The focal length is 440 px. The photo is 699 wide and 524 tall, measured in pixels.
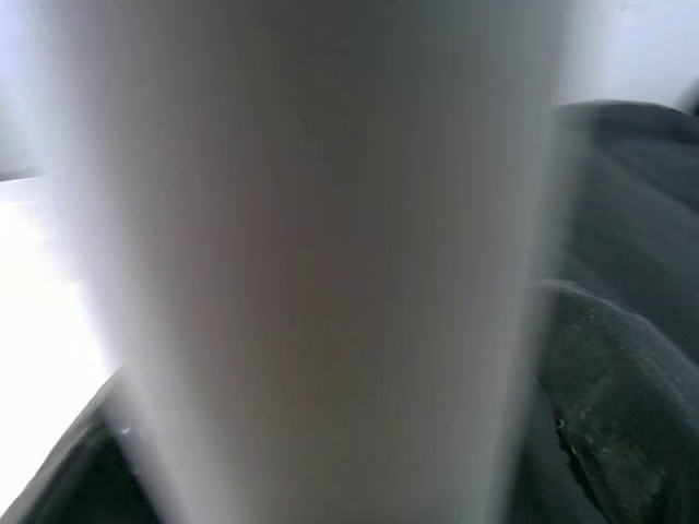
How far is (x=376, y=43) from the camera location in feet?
0.254

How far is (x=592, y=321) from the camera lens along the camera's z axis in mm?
68

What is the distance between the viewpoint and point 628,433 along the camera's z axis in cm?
6.2

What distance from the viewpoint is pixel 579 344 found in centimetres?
6.7

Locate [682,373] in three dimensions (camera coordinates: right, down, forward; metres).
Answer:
(0.043, 0.015, 0.057)

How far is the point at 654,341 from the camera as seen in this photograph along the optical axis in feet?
0.202

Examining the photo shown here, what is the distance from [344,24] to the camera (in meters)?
0.062

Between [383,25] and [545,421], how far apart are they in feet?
0.215

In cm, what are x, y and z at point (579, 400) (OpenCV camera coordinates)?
(3.6, 2.2, 6.9)

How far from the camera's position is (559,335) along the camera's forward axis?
0.211 feet

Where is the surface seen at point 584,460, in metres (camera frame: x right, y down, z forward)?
(0.035, 0.030, 0.065)

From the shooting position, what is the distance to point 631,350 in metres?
0.061

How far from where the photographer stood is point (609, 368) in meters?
0.064
